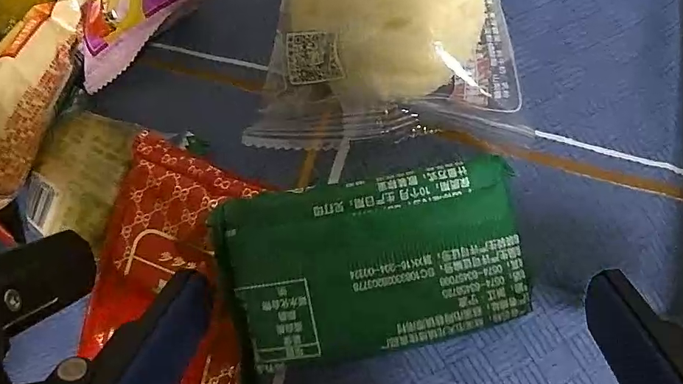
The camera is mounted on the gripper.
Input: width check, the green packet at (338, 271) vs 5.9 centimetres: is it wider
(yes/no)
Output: No
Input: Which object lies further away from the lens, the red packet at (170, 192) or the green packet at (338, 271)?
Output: It would be the red packet.
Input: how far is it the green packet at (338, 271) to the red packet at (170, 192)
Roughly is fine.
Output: 6 centimetres or so.
